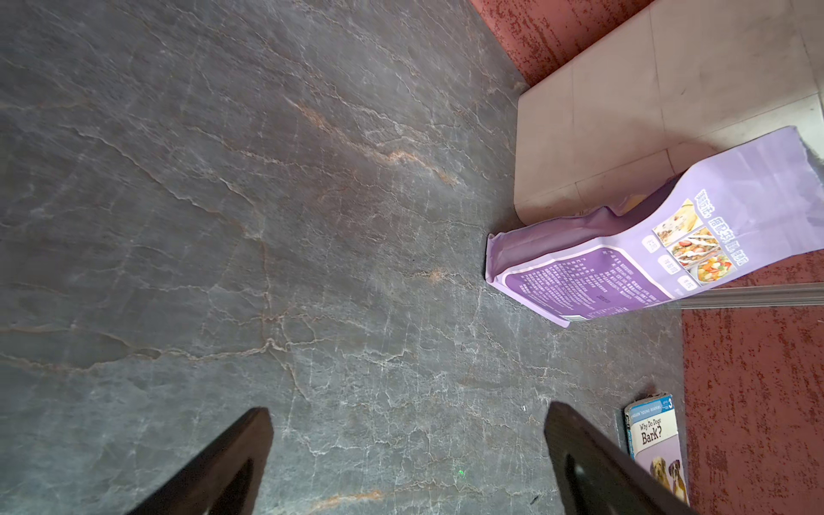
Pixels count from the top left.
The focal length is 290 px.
> Please say if the soft lilac foil pouch is on the left or right of the tool. Answer in a sentence.
To grasp the soft lilac foil pouch, the jaws have to slide right.
> How far should the fingers shift up or down, in the wrist frame, to be in line with the soft lilac foil pouch in metres? Answer in a sentence.
From the hand camera's perspective, the soft lilac foil pouch is offset from the gripper centerline by 0.014 meters up.
> What's the along-axis gap between the gripper tips and the soft lilac foil pouch in metres? Answer in a sentence.
The forward distance from the fingertips along the gripper's axis to the soft lilac foil pouch is 0.143 meters.
